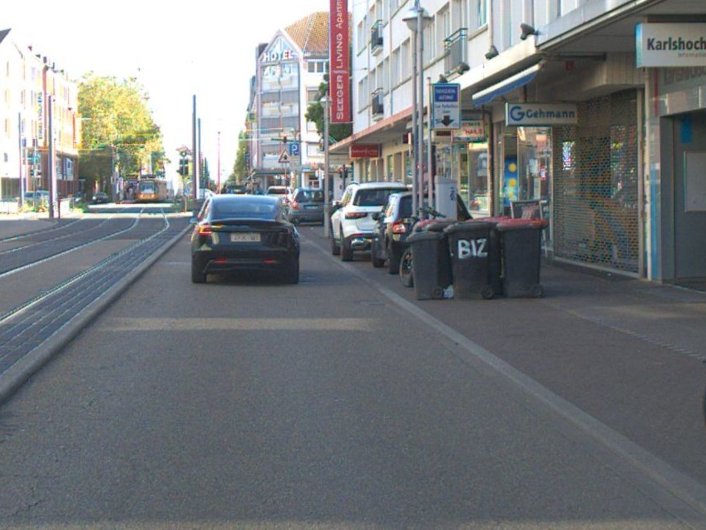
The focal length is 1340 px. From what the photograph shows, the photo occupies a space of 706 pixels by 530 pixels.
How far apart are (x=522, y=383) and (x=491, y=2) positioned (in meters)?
24.0

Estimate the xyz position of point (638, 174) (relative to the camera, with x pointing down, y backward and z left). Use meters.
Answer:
(-1.39, -21.81, -4.56)

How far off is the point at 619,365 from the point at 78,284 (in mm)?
10864

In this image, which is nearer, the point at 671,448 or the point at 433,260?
the point at 671,448

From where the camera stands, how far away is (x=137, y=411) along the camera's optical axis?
30.9 ft

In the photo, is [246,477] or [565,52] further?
[565,52]

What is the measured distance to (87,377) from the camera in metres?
11.1

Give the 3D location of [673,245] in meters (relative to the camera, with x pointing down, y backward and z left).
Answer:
(-0.28, -20.64, -4.83)

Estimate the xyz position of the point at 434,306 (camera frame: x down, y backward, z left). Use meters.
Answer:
(0.51, -17.76, -1.06)

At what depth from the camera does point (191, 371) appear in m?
11.4

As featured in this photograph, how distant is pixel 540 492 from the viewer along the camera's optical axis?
7026mm

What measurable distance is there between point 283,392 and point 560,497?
3.82 metres

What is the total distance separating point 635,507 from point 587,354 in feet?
19.4

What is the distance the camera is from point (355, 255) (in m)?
30.4

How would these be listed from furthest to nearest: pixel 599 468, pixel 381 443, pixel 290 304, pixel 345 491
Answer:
pixel 290 304 → pixel 381 443 → pixel 599 468 → pixel 345 491

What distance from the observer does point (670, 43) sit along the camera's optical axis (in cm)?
1654

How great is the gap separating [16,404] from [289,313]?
7830mm

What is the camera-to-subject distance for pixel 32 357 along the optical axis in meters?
11.7

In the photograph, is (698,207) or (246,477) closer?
(246,477)

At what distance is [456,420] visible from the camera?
9173 mm

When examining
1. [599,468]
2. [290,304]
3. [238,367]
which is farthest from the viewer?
[290,304]

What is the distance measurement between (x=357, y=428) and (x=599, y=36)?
38.5 feet

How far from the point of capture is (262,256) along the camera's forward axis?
71.6 feet
